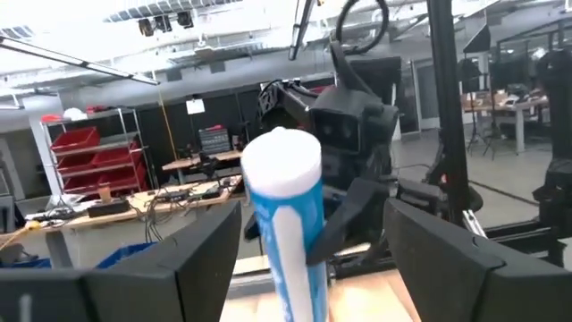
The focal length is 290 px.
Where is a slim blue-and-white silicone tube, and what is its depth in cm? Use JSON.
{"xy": [282, 153], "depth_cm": 16.9}
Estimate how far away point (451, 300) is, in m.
0.070
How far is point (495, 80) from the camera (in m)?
4.474
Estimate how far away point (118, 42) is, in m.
4.005
